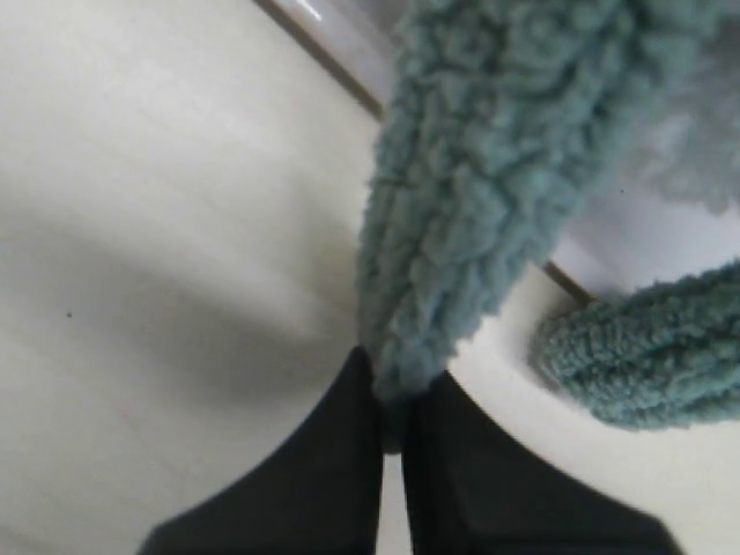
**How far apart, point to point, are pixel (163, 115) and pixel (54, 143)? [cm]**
Just about 2.2cm.

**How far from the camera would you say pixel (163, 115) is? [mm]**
It's 124mm away.

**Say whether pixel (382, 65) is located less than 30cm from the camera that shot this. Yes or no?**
Yes

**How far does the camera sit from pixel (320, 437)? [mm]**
Roughly 80mm from the viewpoint.

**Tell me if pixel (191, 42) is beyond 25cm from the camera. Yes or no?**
No

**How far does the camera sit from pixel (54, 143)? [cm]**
12.0cm or so.

